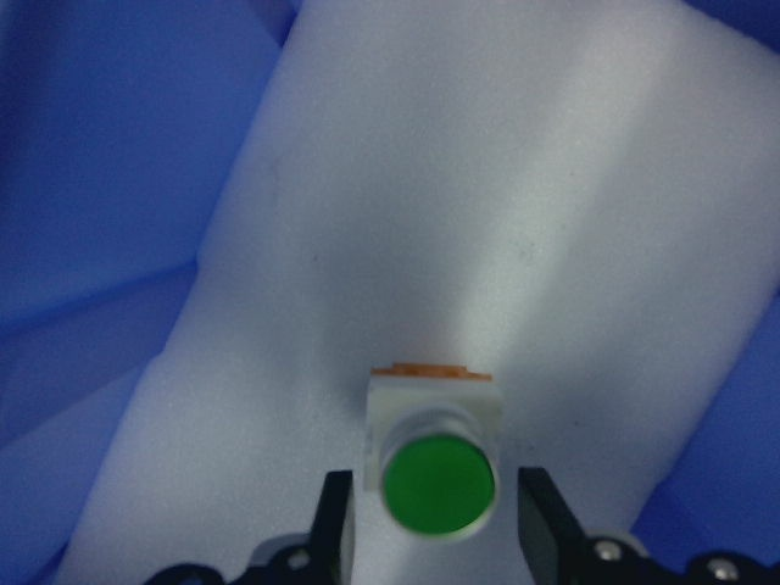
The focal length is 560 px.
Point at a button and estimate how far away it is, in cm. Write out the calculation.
Pixel: (438, 477)
Edge pixels: (385, 502), (490, 467)
Apparent size = sqrt((490 - 385)^2 + (502 - 467)^2) = 111 px
Real size: about 3.3 cm
Distance = focal length * real size / apparent size = 560 * 3.3 / 111 = 16.6 cm
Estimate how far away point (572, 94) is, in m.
0.204
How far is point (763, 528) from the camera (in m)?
0.179
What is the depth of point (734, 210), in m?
0.211
